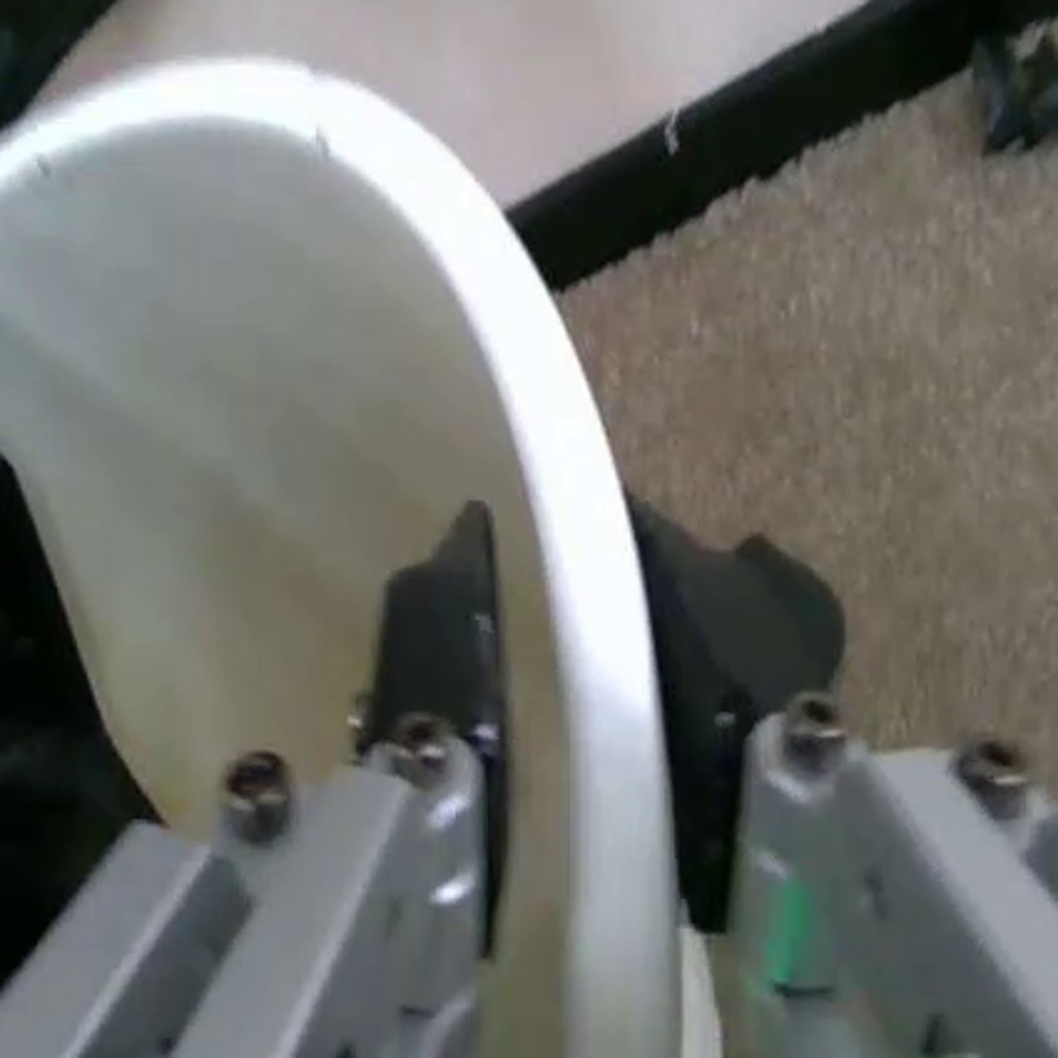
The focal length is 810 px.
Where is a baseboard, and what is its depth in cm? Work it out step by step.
Position in the image: (887, 53)
Opposite edges: (818, 34), (863, 115)
Size in pixels = √((863 - 818)² + (115 - 34)²) = 93 px
Real size ≈ 4.6 cm
Distance from the camera = focal length × real size / size in pixels = 810 × 4.6 / 93 = 40.1 cm
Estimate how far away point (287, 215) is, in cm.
14.2
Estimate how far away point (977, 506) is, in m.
0.34
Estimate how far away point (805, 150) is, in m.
0.43
